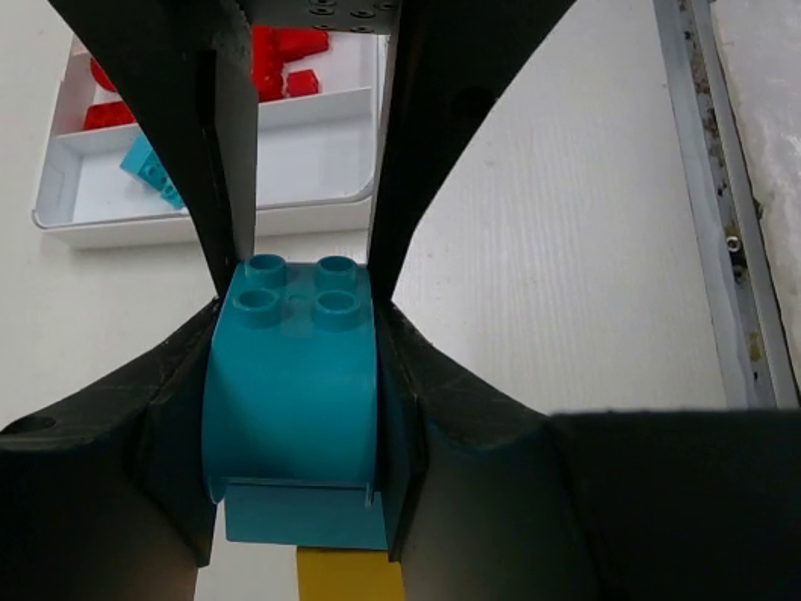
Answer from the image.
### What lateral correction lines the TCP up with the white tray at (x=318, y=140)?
5 mm right

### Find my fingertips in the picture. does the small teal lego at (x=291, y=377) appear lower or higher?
lower

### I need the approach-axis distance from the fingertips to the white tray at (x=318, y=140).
253 mm

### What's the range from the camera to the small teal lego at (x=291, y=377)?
108 mm

